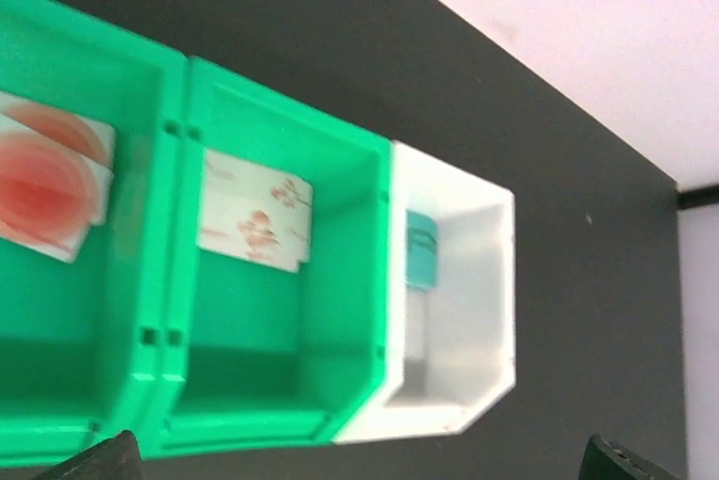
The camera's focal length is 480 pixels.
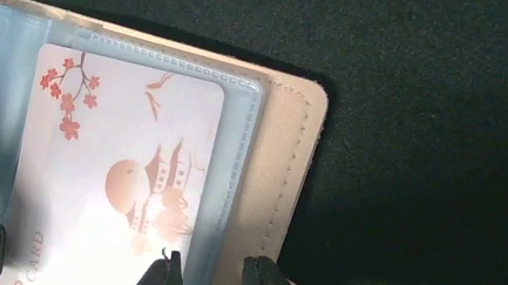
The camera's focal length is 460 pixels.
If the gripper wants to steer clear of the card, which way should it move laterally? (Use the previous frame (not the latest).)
right
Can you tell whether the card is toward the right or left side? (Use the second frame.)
left
